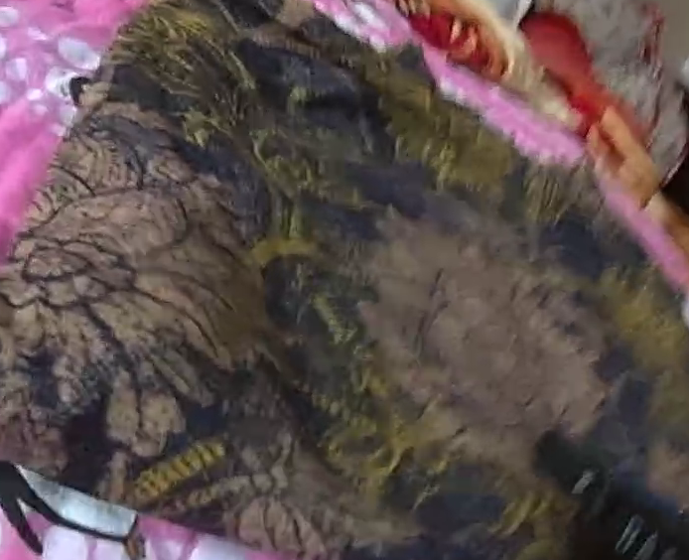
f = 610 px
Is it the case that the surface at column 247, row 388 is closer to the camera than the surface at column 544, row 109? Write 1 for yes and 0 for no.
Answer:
1
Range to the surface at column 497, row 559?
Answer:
Around 146 mm.
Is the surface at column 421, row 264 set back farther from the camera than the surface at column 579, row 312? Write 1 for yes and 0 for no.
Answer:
0
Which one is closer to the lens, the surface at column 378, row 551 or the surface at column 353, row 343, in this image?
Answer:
The nearer one is the surface at column 378, row 551.
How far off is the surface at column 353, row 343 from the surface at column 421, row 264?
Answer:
Somewhere around 66 mm.
